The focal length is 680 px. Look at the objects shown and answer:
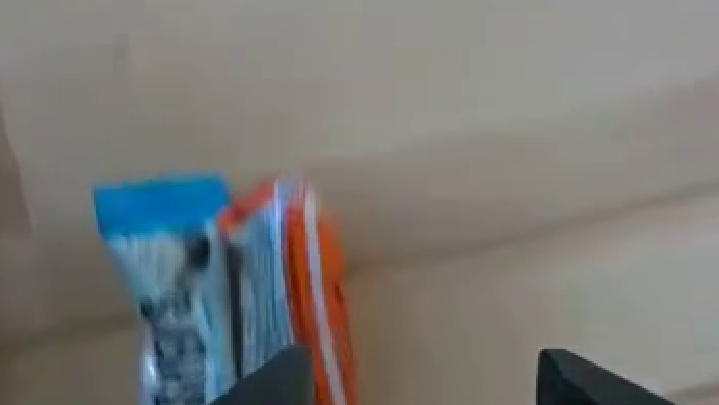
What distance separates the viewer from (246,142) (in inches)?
7.38

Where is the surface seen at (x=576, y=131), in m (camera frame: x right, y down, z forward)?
(0.061, -0.020, 0.190)

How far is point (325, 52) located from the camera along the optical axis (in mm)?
189

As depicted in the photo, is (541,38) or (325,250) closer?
(325,250)

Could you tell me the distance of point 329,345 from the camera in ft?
0.544

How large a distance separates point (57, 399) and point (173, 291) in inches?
1.98

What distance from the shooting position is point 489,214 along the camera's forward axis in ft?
0.616

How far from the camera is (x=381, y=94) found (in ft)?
0.620

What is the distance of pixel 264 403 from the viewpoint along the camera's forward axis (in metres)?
0.081

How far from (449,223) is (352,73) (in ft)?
0.162

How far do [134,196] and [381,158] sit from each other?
0.066 m

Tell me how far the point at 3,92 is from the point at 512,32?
0.141 meters

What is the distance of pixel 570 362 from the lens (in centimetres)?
9.8

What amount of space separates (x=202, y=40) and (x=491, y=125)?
8.3 centimetres

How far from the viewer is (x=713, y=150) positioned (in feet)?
0.625

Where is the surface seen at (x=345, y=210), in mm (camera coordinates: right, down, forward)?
(-4, 3, 187)

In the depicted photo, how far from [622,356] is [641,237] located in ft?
0.111

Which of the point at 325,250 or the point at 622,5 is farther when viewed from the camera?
the point at 622,5

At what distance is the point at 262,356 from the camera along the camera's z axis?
16.5cm

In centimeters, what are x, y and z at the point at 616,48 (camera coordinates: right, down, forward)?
(7.2, -4.3, 19.1)
